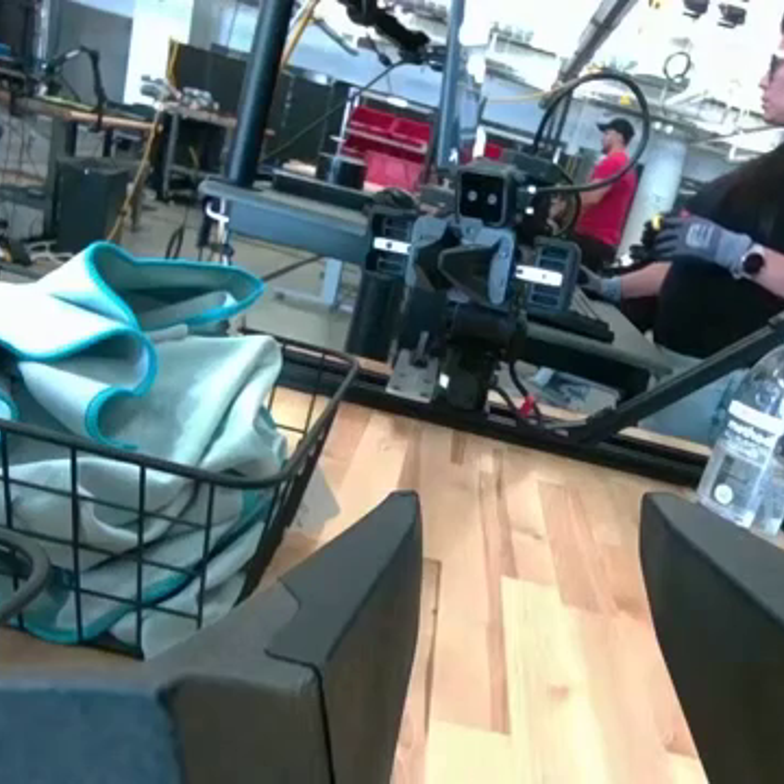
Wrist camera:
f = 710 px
| the cloth at <99, 369> forward offset from the gripper tips along the gripper's axis (metres) | 0.234 |
| the cloth at <99, 369> sideways correction (metres) | 0.194 left |
